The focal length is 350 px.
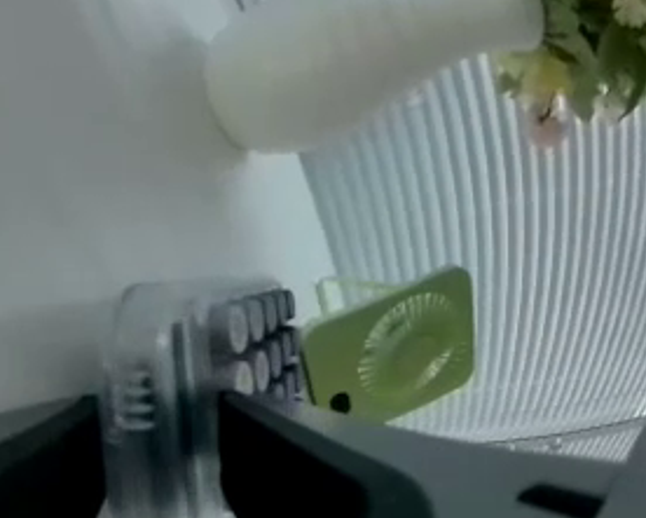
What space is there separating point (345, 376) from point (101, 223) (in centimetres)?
25.4

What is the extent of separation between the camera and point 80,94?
0.101 meters

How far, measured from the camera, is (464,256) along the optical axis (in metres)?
0.542

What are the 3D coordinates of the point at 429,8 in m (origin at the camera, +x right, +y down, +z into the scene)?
(0.071, -0.136, 0.187)

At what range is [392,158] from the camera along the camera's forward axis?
1.531 feet

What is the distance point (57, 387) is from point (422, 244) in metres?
0.506

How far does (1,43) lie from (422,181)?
1.553 ft

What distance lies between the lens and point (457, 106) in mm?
428

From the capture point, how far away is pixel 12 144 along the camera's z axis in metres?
0.071

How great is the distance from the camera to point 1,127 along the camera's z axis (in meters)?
0.067

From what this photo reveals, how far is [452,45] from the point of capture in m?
0.197

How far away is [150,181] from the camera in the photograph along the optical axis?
13.9 cm

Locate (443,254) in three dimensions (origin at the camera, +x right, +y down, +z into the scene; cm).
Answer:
(17.2, -0.6, 54.1)

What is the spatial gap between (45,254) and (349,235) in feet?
1.531

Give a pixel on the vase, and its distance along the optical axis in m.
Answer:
(347, 62), 0.200 m

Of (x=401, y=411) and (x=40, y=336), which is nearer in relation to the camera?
(x=40, y=336)

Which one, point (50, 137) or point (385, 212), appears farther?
point (385, 212)

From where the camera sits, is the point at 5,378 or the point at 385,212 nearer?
the point at 5,378
